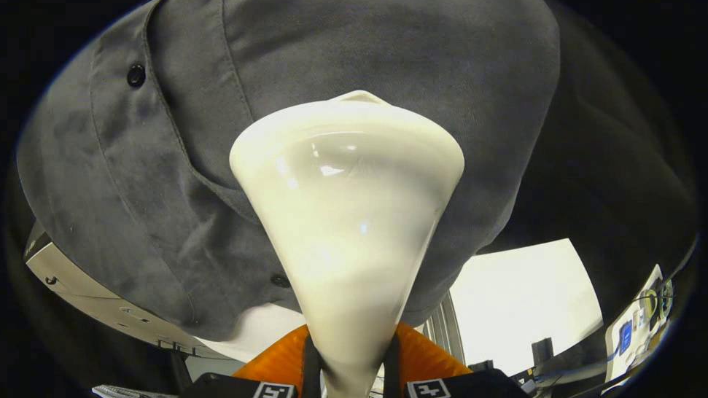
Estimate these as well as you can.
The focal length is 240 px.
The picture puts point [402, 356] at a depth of 9cm.
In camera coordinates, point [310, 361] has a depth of 9cm.
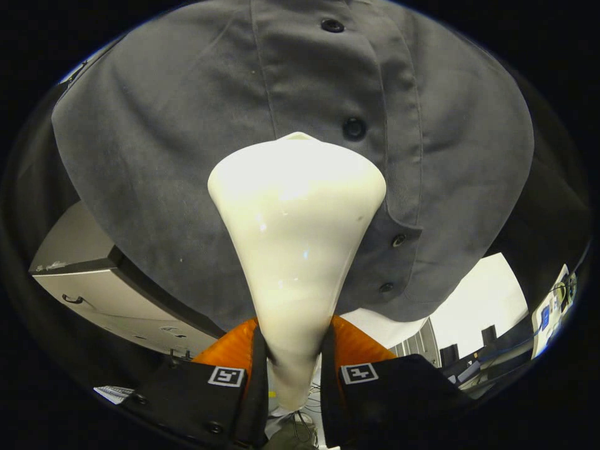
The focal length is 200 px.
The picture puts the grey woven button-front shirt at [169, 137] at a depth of 11cm.
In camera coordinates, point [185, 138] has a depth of 11cm.
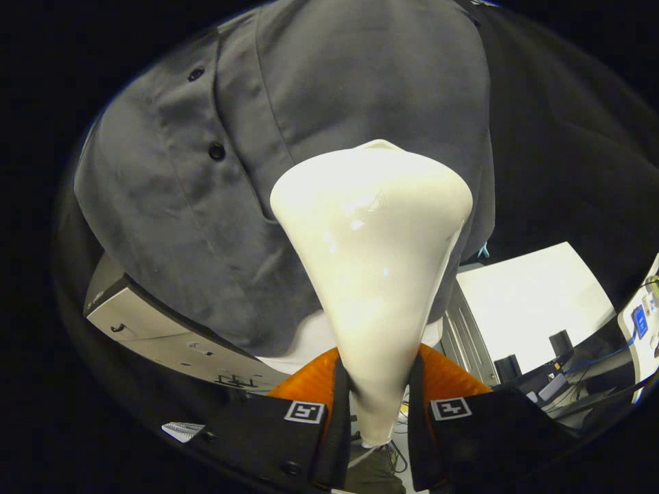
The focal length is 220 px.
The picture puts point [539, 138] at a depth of 44cm.
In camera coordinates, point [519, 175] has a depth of 63cm.
